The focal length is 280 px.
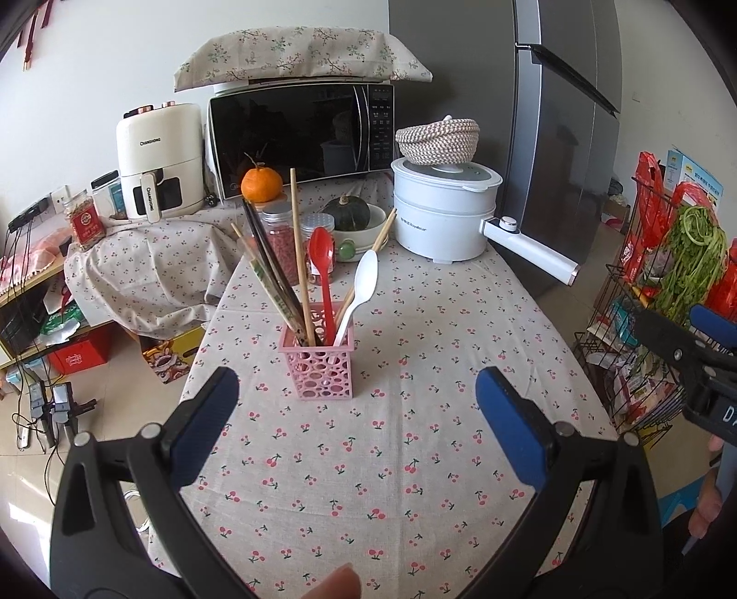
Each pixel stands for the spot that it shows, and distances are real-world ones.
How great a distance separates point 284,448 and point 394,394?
0.489 ft

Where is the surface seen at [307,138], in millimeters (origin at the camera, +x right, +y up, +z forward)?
(-111, 347, 582)

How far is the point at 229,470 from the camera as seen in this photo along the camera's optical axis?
0.24 metres

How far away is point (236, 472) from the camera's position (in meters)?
0.24

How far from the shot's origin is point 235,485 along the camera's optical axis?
0.23 metres

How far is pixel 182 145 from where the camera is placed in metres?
0.51

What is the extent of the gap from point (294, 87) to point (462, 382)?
64.4cm

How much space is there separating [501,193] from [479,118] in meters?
0.21

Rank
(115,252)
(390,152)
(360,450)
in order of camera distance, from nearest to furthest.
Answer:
1. (360,450)
2. (115,252)
3. (390,152)

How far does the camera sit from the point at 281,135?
1.809ft

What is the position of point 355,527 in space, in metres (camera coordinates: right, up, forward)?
(0.000, -0.230, 0.202)

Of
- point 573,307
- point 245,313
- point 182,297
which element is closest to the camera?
point 245,313

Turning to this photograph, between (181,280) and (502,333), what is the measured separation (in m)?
0.71

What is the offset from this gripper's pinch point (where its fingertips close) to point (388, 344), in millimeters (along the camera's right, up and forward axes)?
(47, -45, 273)

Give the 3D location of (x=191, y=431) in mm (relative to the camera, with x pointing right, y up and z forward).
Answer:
(-51, -44, 69)

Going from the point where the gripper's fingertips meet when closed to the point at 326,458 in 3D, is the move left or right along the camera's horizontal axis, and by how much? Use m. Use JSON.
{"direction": "left", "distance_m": 0.032}

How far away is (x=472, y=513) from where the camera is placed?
0.660 feet

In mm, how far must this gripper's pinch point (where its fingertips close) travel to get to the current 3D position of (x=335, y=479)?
202

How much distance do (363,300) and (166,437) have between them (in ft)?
0.76

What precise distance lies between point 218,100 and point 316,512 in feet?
2.28

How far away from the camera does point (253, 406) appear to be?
1.048ft

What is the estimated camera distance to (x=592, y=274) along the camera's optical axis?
1.07 meters

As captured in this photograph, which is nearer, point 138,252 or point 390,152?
point 138,252

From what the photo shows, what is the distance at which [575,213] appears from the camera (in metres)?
0.74

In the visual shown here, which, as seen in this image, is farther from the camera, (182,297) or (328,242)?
(182,297)

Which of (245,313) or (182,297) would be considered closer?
(245,313)

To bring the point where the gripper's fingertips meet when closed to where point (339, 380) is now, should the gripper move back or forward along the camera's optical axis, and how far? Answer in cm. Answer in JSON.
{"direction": "forward", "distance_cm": 18.0}
